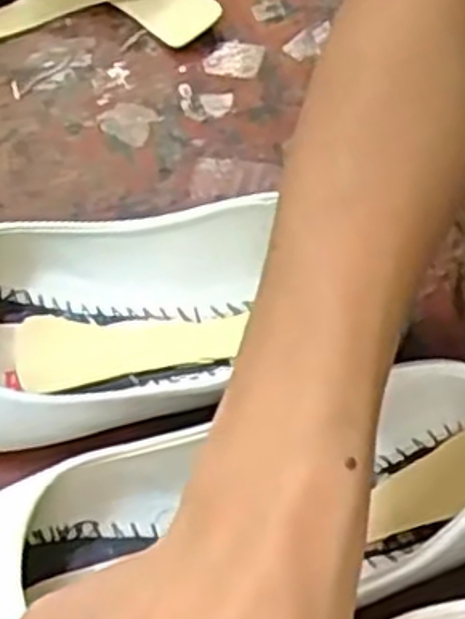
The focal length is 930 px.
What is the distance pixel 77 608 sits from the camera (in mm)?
267

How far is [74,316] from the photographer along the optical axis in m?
0.41

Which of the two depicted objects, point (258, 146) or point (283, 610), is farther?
point (258, 146)

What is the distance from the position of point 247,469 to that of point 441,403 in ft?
0.40

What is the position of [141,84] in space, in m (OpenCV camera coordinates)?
(-0.046, -0.117, 0.484)

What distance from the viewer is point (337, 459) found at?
258 mm

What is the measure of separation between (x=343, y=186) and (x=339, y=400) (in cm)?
6.8

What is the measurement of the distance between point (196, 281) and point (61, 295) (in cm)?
6.0

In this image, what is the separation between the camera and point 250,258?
1.284ft

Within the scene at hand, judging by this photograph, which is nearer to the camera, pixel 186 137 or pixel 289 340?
pixel 289 340

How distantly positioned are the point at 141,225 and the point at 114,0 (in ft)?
0.57

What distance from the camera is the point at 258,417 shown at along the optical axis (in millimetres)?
269

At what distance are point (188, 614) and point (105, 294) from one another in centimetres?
18.7

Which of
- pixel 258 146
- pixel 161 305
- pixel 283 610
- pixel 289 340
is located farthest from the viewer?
pixel 258 146

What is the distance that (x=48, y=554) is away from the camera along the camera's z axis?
0.37m

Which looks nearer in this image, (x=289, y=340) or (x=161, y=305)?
(x=289, y=340)

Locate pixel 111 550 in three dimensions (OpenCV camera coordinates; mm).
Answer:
(-43, 87, 365)

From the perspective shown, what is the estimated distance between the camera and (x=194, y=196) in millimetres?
446

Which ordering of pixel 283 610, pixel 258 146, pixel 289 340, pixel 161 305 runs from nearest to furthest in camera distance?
pixel 283 610 < pixel 289 340 < pixel 161 305 < pixel 258 146

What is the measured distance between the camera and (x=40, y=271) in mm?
421

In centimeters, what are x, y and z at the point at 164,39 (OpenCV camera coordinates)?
(-3.7, -14.5, 50.0)

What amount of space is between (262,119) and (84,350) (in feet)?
0.47

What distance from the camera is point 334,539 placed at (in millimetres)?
253
